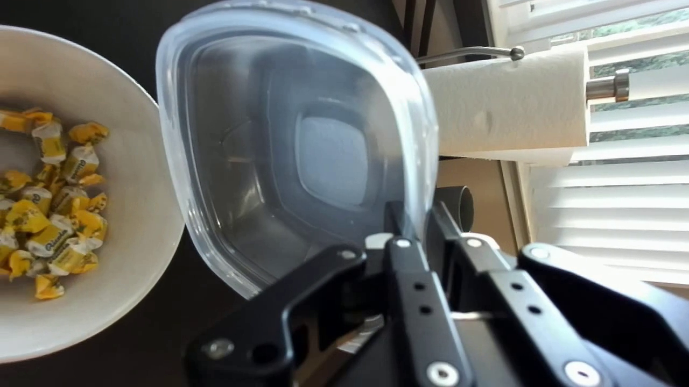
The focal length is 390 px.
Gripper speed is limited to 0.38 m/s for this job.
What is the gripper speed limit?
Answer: 0.38 m/s
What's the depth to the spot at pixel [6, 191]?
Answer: roughly 245 millimetres
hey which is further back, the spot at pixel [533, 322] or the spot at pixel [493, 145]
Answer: the spot at pixel [493, 145]
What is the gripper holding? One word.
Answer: Container
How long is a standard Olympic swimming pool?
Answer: 50 metres
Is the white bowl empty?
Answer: No, it has candies in it.
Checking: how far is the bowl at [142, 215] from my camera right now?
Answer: roughly 279 millimetres
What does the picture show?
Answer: A black gripper holds a clear plastic container next to a white bowl of yellow-wrapped candies, with a paper towel roll and window blinds nearby.
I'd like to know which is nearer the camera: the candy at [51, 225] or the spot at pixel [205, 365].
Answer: the spot at pixel [205, 365]
